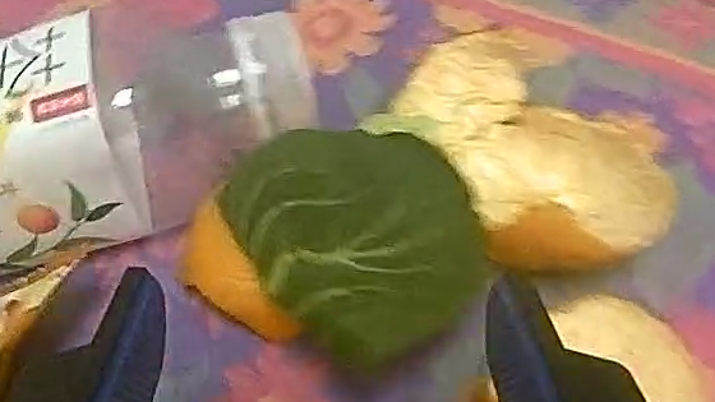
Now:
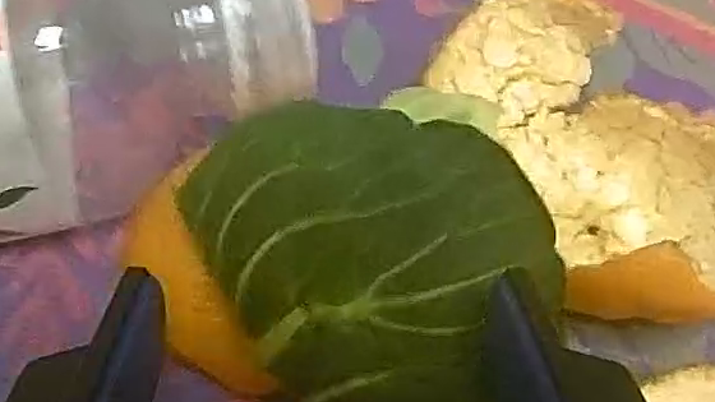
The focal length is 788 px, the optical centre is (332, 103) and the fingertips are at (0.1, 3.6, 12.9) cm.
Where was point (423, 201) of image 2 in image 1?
[382, 186]
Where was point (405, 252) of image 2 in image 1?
[364, 217]
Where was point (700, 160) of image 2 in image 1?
[607, 150]
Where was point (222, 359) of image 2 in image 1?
[256, 314]
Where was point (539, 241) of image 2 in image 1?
[462, 209]
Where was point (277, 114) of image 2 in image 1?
[281, 141]
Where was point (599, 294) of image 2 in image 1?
[514, 246]
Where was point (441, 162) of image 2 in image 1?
[392, 159]
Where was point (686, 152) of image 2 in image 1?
[586, 142]
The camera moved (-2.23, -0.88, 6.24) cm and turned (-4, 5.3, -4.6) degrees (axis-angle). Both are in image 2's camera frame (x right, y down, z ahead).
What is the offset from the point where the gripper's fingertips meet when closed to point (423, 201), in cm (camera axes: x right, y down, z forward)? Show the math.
Same point in image 1: (382, 186)
Lens distortion: small
Corrected for the turn = (382, 186) rotated by (4, -5.3, 4.6) degrees = (304, 131)
Shift in x = 304 - 423 = -119 px
Pixels from centre = 304 - 332 = -28 px
Depth = (focal length × move right - pixels from centre × move ahead) / shift = (788 × (-2.23) - (-28) × 6.24) / (-119) = (-1757.24 - (-174.72)) / (-119) = -1582.52 / (-119) = 13.3 cm
Right of the camera = (x - centre x) × depth / focal length = (423 - 332) × 13.3 / 788 = 1.5 cm
Down from the camera = (y - centre y) × depth / focal length = (201 - 103) × 13.3 / 788 = 1.7 cm
Offset = (right, down, depth) - fingertips = (1.5, 1.7, 13.3) - (0.1, 3.6, 12.9) = (1.4, -1.9, 0.4) cm
Between the fingers? no
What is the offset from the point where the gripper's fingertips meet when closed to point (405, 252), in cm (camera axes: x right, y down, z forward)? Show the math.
Same point in image 1: (364, 217)
Lens distortion: small
Corrected for the turn = (364, 217) rotated by (4, -5.3, 4.6) degrees = (284, 161)
Shift in x = 284 - 405 = -121 px
Pixels from centre = 284 - 332 = -48 px
Depth = (focal length × move right - pixels from centre × move ahead) / shift = (788 × (-2.23) - (-48) × 6.24) / (-121) = (-1757.24 - (-299.52)) / (-121) = -1457.72 / (-121) = 12.0 cm
Right of the camera = (x - centre x) × depth / focal length = (405 - 332) × 12.0 / 788 = 1.1 cm
Down from the camera = (y - centre y) × depth / focal length = (252 - 103) × 12.0 / 788 = 2.3 cm
Offset = (right, down, depth) - fingertips = (1.1, 2.3, 12.0) - (0.1, 3.6, 12.9) = (1.0, -1.3, -0.9) cm
Between the fingers? maybe
